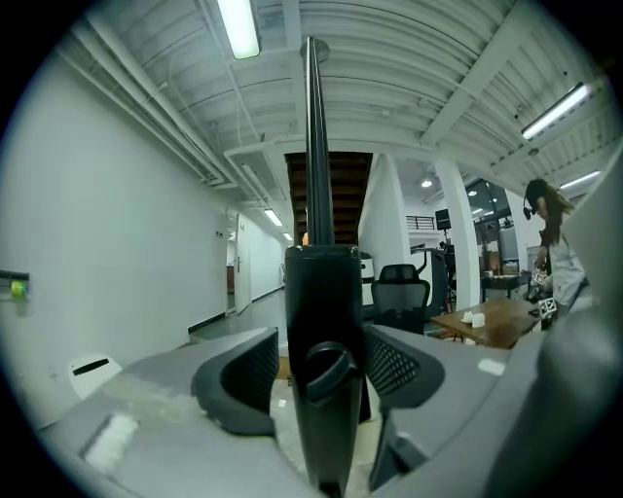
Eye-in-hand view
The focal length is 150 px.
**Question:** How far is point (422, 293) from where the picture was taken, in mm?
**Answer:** 1001

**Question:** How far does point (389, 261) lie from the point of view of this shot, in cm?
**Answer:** 178.4

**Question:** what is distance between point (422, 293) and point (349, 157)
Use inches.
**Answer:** 74.2

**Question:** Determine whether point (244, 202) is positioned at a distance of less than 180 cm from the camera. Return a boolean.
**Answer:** false

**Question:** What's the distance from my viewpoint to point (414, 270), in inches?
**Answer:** 42.3

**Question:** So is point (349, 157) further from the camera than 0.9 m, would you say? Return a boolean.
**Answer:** true

